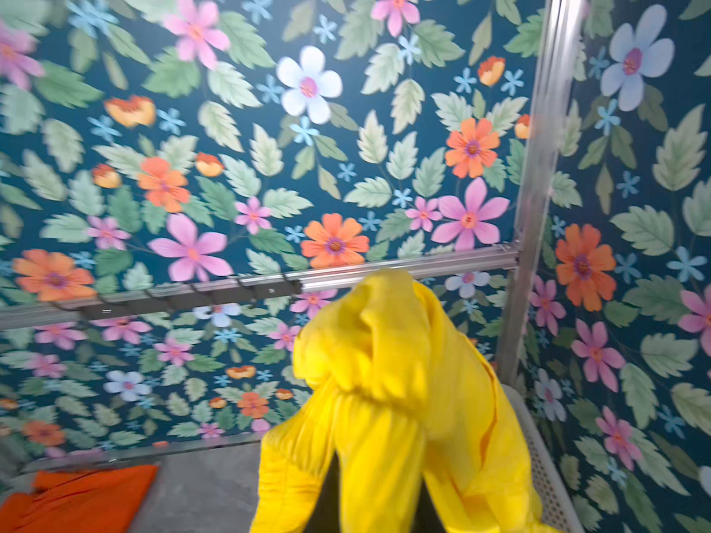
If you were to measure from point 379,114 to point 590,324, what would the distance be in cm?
42.4

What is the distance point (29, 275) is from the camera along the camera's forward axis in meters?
0.56

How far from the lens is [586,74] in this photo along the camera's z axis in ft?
1.21

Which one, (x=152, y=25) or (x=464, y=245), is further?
(x=464, y=245)

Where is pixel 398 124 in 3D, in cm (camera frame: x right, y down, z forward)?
(6.8, -20.3, 44.6)

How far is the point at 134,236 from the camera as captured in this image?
52.7 centimetres

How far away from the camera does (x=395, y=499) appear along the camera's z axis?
68mm

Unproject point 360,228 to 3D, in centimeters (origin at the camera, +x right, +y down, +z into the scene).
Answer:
(1.2, -6.4, 52.9)

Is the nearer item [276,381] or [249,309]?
[249,309]

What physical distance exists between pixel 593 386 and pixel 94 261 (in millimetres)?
838

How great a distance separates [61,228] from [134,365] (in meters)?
0.30

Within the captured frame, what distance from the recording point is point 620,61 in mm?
318

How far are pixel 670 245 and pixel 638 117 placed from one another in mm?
135

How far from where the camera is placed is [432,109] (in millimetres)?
437

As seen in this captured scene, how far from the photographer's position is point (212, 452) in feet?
2.41

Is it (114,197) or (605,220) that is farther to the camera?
(114,197)

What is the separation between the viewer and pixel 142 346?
2.140ft
